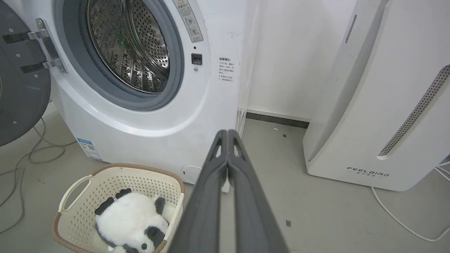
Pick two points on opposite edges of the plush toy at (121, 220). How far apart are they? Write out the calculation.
Real span ~ 17.7 cm
Endpoints: (96, 220), (166, 220)
Apparent span = 166 - 96 = 70 px
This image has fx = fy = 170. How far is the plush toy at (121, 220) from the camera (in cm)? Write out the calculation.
Depth = focal length * real span / apparent span = 170 * 17.7 / 70 = 43.0 cm
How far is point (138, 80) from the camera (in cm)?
58.4
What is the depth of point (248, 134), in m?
0.916
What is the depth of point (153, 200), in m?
0.586
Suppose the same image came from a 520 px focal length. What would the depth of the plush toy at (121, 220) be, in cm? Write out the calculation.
Depth = focal length * real span / apparent span = 520 * 17.7 / 70 = 131.5 cm
